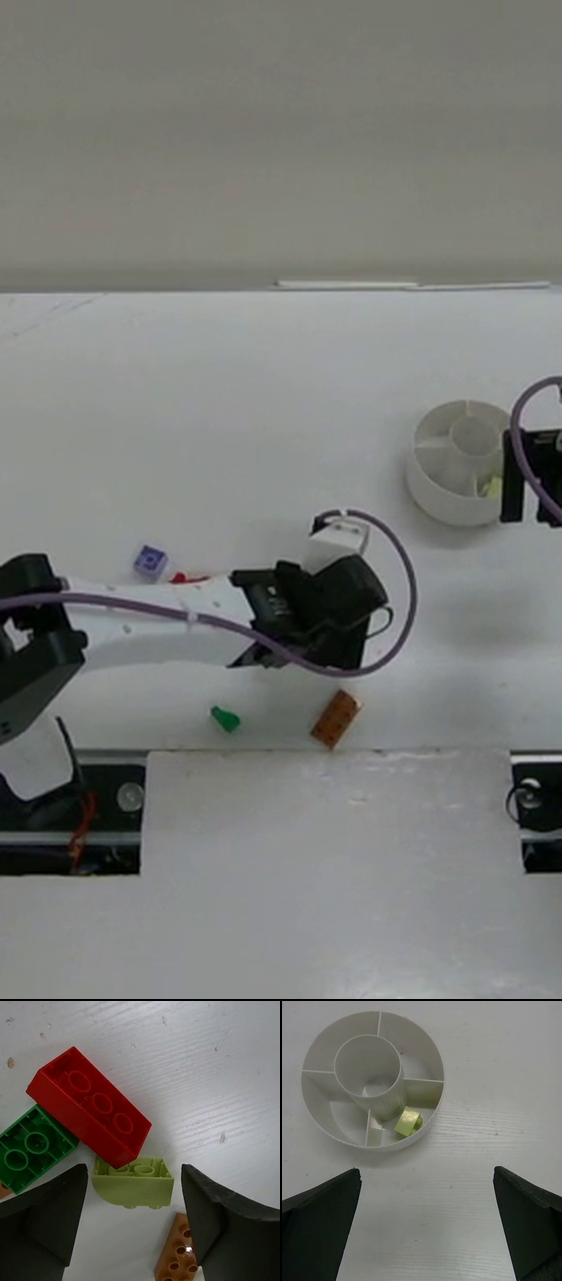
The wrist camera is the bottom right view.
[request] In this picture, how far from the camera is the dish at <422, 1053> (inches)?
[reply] 11in.
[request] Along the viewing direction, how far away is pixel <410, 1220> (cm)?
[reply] 31cm.
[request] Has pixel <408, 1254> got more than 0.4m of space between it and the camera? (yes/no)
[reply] No.
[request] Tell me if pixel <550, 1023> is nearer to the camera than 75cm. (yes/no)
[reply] Yes.
